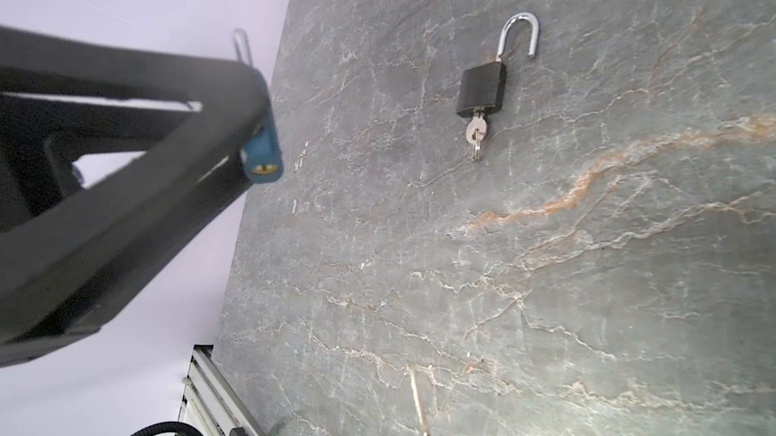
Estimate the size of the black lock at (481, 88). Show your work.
Actual size ≈ 3.2 cm
Edge pixels: (479, 112), (484, 64)
Size in pixels = √((484 − 479)² + (112 − 64)²) = 48 px
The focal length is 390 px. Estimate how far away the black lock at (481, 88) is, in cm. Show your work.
Distance from the camera = focal length × actual size / size in pixels = 390 × 3.2 / 48 = 26.0 cm
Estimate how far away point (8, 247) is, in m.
0.078
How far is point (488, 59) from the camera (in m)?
0.269
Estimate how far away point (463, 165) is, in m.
0.269
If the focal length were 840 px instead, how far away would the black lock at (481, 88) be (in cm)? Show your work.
Distance from the camera = focal length × actual size / size in pixels = 840 × 3.2 / 48 = 56.0 cm
